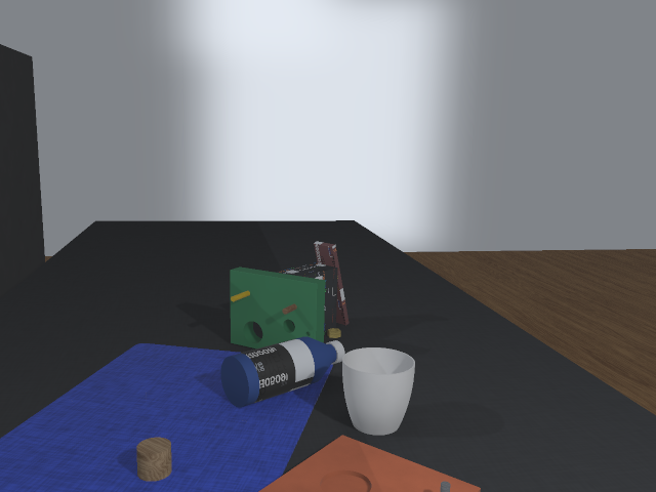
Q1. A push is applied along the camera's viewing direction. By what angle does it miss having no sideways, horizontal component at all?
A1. About 79°.

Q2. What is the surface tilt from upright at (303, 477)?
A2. About 90°.

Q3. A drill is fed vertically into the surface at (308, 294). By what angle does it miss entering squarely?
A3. About 90°.

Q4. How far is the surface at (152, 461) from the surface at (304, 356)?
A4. About 243 mm.

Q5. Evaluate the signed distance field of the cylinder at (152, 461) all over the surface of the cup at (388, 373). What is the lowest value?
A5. About 195 mm.

